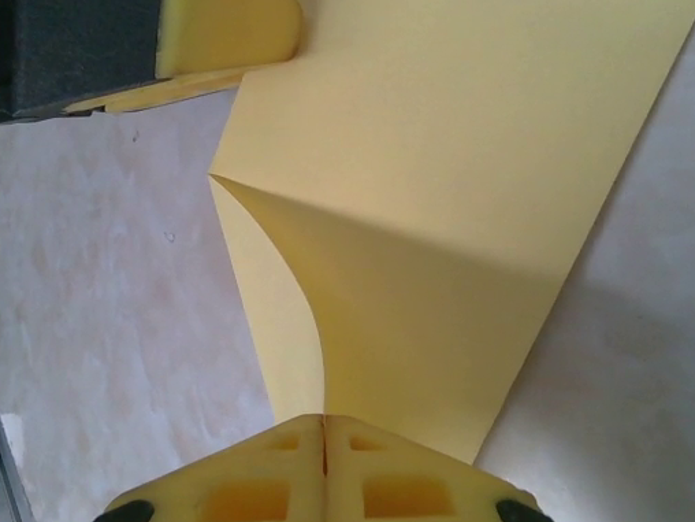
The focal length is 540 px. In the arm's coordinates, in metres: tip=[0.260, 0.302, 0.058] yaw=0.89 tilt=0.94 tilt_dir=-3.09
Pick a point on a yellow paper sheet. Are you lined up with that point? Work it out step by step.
Yellow paper sheet: at (417, 170)
Going straight down, the gripper lands at: (449, 418)
Offset right in the picture ≈ -0.004 m
Offset up in the picture ≈ 0.060 m
Picture right, in the arm's axes = (cos(yaw), sin(yaw)) = (cos(0.89), sin(0.89)) = (0.629, 0.777)
Picture up, in the arm's axes = (-sin(yaw), cos(yaw)) = (-0.777, 0.629)
Move = offset right × picture right + offset up × picture up = -0.004 × (0.629, 0.777) + 0.060 × (-0.777, 0.629) = (-0.049, 0.035) m
Goal = tip + move = (0.260, 0.302) + (-0.049, 0.035) = (0.211, 0.337) m
Distance to move = √((-0.049)² + 0.035²) = 0.060 m
Lined up (within 0.02 m)? 0.060 ≥ 0.02, so no
